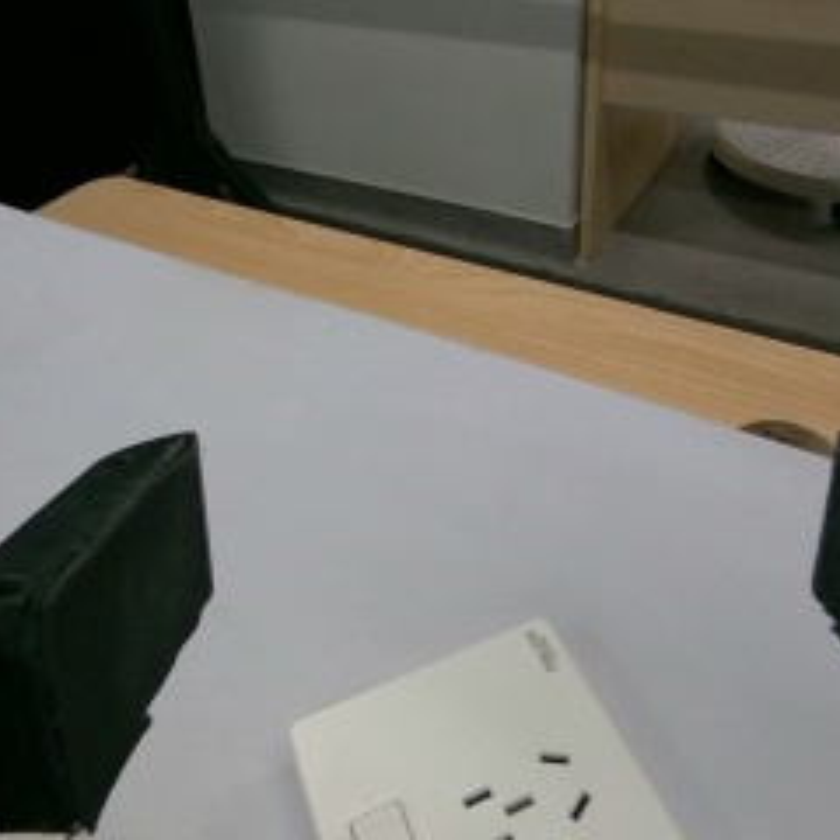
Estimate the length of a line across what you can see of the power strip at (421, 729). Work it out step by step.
Real span ≈ 9.0 cm
Endpoints: (295, 729), (614, 729)
Span in the image = 614 - 295 = 319 px
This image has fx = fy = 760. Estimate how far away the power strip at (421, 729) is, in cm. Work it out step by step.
Depth = focal length * real span / span in the image = 760 * 9.0 / 319 = 21.4 cm
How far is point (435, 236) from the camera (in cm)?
166.3
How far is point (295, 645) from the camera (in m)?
0.264
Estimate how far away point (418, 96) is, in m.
1.517
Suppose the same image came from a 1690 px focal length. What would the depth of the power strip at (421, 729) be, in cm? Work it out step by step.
Depth = focal length * real span / span in the image = 1690 * 9.0 / 319 = 47.7 cm
